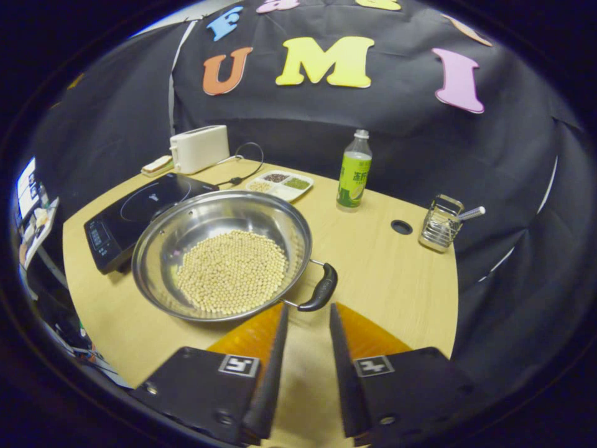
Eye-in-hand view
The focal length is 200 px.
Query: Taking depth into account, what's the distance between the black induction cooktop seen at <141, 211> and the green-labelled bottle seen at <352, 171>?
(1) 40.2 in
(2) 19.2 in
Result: (2)
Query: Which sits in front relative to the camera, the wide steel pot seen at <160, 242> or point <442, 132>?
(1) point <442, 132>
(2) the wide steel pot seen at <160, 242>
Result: (2)
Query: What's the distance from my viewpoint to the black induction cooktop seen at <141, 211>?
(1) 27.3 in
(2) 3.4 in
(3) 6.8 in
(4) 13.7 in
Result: (4)
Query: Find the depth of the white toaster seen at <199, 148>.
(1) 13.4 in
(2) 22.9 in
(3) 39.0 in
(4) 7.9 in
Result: (2)
